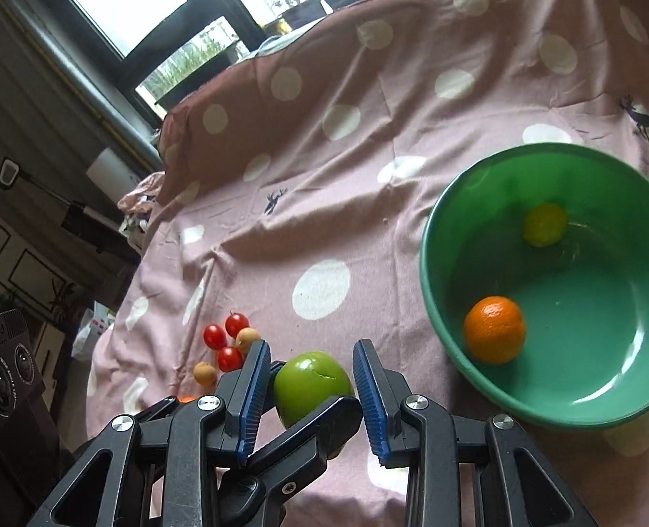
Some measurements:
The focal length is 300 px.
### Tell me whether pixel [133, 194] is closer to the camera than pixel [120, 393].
No.

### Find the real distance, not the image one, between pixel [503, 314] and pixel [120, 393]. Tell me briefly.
Looks like 495 mm.

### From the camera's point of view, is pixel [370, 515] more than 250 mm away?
No.

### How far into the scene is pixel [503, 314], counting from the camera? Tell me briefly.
About 158 mm.

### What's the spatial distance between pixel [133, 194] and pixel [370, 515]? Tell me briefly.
Approximately 864 mm.

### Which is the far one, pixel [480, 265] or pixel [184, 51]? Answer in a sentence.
Pixel [184, 51], it's more distant.

